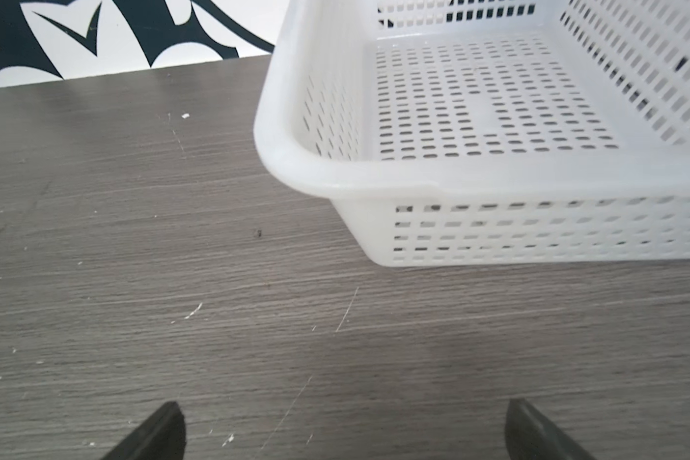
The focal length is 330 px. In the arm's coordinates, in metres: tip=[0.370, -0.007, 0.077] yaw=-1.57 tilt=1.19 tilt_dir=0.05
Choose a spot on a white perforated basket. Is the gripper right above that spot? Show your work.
White perforated basket: at (559, 93)
Going straight down, the gripper lands at: (363, 457)
Gap right in the picture ~ 0.176 m
Gap up in the picture ~ 0.233 m
Picture right, in the arm's axes = (cos(yaw), sin(yaw)) = (cos(-1.57), sin(-1.57)) = (0.001, -1.000)
Picture up, in the arm's axes = (-sin(yaw), cos(yaw)) = (1.000, 0.001)
Move = gap right * picture right + gap up * picture up = 0.176 * (0.001, -1.000) + 0.233 * (1.000, 0.001) = (0.233, -0.176) m
New position = tip + move = (0.370, -0.007) + (0.233, -0.176) = (0.603, -0.183) m
Length of the move = sqrt(0.233**2 + (-0.176)**2) = 0.292 m
Lined up (within 0.02 m)? 0.292 >= 0.02, so no
